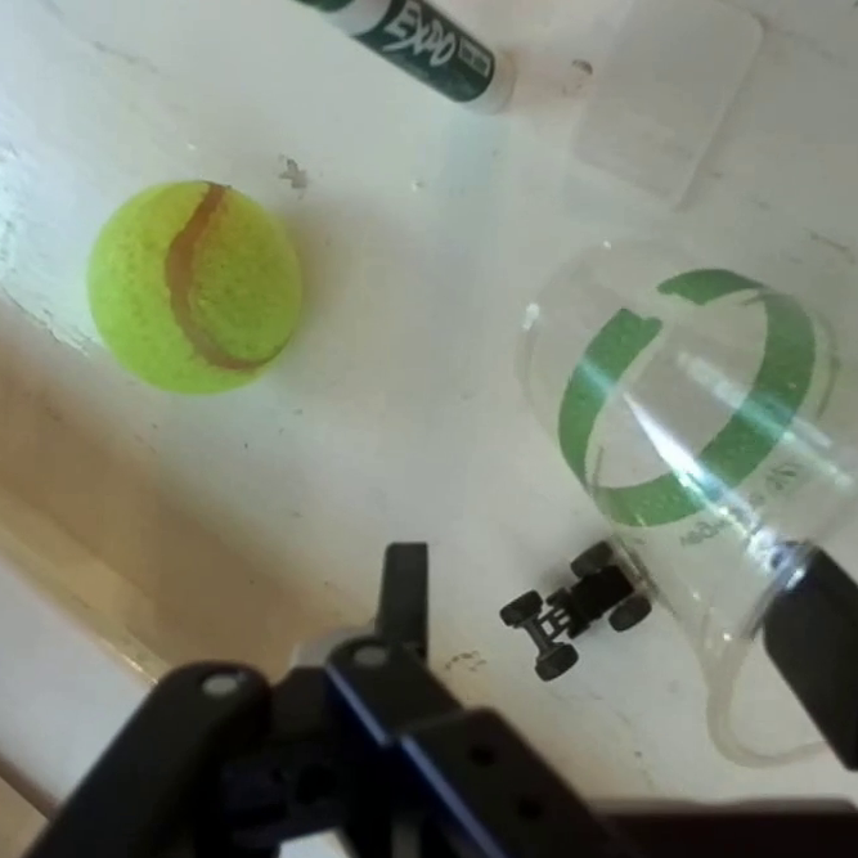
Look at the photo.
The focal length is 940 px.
**Question:** Looking at the tennis ball, how wide is it?
**Answer:** Roughly 2.4 inches.

**Question:** Out of the tennis ball and the worktop, which is closer in?
**Answer:** The tennis ball is nearer the lens.

